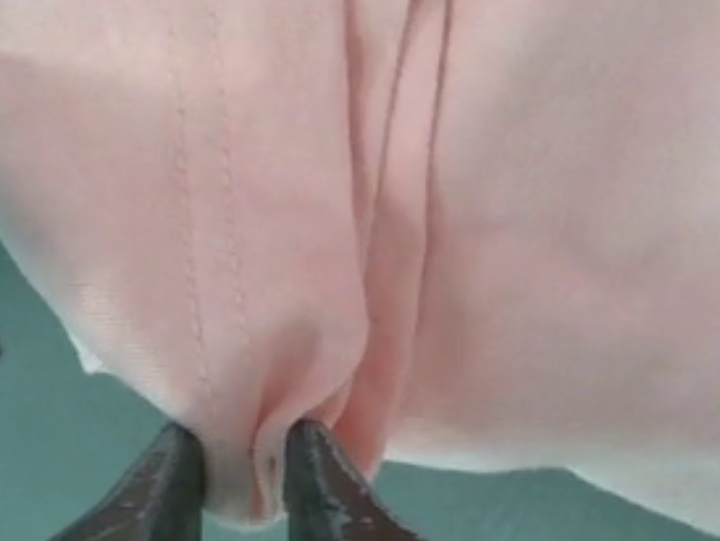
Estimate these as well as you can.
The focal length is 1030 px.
Q: Locate the cloth with one point.
A: (666, 108)
Q: From the camera, how far is pixel (450, 510) in centimetres? Reply in plain English.
A: I'd estimate 18.5 cm.
Q: Tell me how far into the scene pixel (595, 463) sits, measured from the camera. (Unit: centimetres) Reply in plain English.
A: 15.1 cm, roughly.
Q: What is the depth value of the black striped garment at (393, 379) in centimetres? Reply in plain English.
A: This image doesn't seem to have a black striped garment in it.
